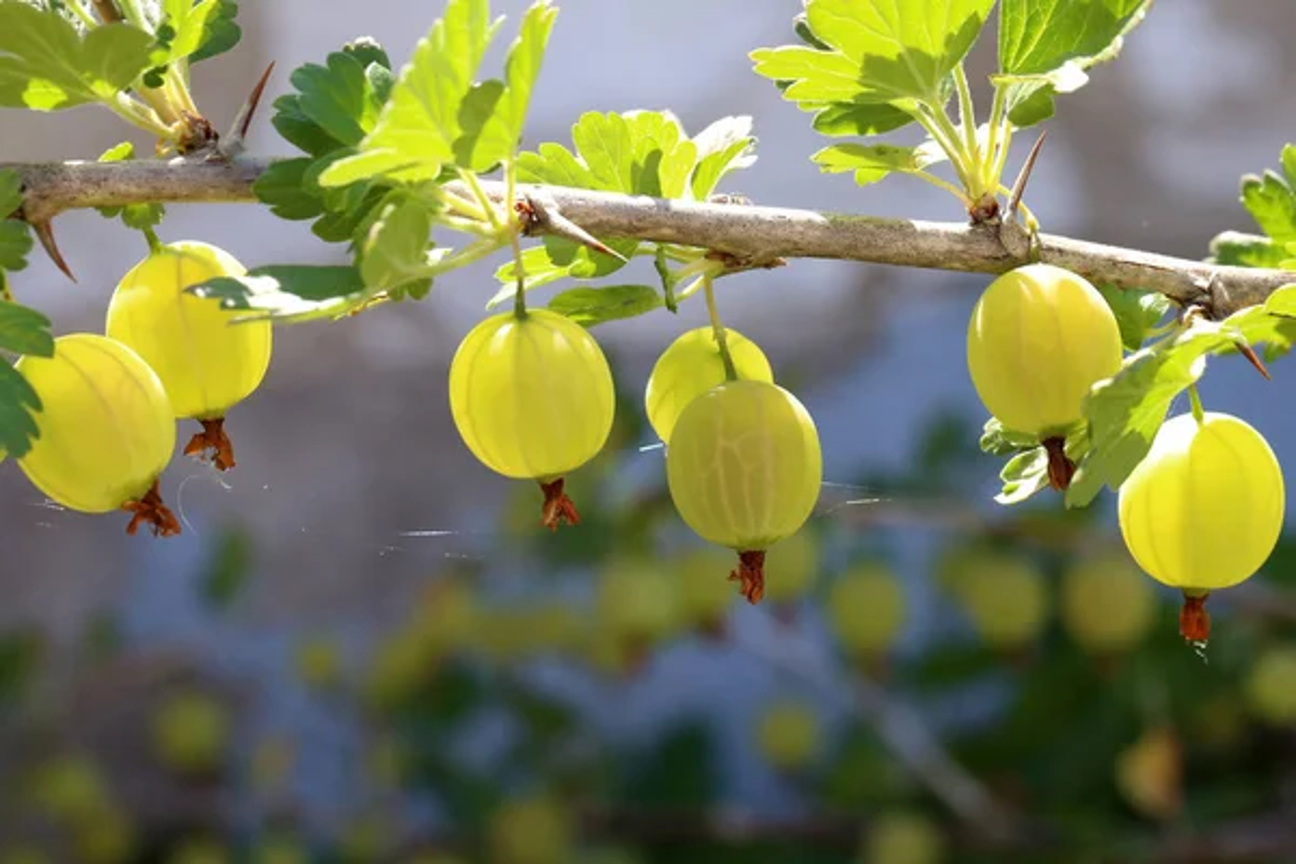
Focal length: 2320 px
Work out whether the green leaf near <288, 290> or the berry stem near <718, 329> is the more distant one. the berry stem
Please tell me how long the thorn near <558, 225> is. 1.3 centimeters
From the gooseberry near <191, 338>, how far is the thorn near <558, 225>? 4.6 centimeters
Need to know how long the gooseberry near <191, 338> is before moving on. 2.6 centimeters
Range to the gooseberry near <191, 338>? 25.9 centimeters
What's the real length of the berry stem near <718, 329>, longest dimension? 1.2 centimeters
